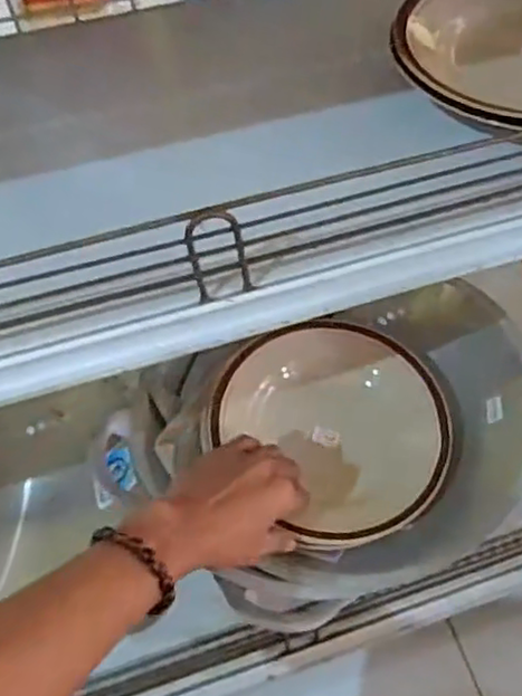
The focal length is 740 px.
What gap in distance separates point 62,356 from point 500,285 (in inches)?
22.42

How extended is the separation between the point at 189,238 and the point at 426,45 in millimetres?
251

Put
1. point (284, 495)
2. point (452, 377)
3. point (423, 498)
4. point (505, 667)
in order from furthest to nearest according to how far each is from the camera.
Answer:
point (505, 667)
point (452, 377)
point (423, 498)
point (284, 495)

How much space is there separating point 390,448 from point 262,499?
0.170 metres

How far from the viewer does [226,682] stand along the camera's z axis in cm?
63.6

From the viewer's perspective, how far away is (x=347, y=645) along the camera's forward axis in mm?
644

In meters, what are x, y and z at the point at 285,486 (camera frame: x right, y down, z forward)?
(0.018, 0.098, 0.531)

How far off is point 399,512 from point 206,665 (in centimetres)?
20.0

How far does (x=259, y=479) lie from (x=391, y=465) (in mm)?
160

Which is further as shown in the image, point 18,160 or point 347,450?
point 347,450

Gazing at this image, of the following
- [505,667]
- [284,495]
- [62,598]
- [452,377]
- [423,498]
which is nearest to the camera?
[62,598]

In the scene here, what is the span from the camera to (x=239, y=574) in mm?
578

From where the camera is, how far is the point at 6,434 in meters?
0.716

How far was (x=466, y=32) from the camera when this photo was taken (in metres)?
0.513

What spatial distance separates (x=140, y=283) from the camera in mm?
421

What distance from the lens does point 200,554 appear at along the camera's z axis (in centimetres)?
49.1

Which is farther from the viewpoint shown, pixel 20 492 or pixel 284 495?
pixel 20 492

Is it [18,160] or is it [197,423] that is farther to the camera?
[197,423]

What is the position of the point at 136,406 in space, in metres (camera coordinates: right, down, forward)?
(-0.109, 0.051, 0.672)

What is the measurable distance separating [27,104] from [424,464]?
0.441 m

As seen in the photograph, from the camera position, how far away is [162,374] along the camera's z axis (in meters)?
0.704

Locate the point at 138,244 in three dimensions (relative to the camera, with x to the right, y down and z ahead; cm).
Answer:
(-6.6, -5.7, 40.7)

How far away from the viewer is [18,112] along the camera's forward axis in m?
0.597
